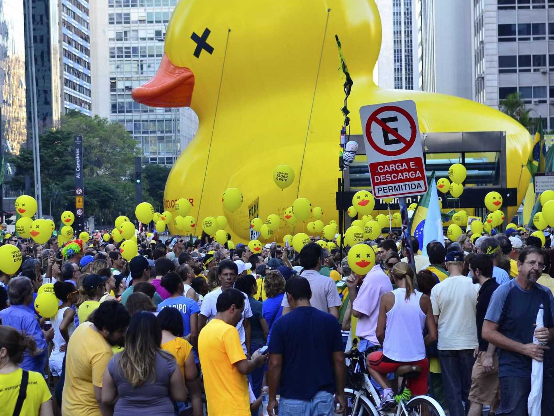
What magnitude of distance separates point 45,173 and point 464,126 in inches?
1796

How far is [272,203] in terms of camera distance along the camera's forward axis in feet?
69.9

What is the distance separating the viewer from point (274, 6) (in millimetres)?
21907

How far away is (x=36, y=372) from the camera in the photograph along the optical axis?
5047mm

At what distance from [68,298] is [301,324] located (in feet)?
8.54

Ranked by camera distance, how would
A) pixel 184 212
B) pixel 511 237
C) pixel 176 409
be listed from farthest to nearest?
1. pixel 184 212
2. pixel 511 237
3. pixel 176 409

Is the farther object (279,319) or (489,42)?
(489,42)

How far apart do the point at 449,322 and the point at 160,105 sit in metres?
17.9

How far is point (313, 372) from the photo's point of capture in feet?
19.3

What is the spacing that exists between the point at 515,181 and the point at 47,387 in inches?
703

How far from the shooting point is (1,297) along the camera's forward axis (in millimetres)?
7050

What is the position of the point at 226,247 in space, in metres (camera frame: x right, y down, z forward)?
(-0.96, 0.75, 18.14)

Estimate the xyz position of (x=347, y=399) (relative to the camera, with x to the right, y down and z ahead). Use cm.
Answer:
(58, 158, 783)

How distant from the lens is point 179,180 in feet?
76.1

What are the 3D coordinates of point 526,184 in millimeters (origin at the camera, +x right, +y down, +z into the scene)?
(5739, -529, 21891)

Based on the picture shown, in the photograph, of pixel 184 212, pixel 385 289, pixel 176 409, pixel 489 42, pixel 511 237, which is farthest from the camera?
pixel 489 42

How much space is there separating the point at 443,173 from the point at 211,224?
5857mm

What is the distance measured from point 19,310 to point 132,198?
67.9 metres

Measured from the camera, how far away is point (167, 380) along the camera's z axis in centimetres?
532

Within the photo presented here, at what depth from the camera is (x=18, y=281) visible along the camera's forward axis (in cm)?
687

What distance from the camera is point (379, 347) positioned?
7.69 metres

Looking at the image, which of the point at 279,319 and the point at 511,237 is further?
the point at 511,237

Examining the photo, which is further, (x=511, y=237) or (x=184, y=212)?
(x=184, y=212)
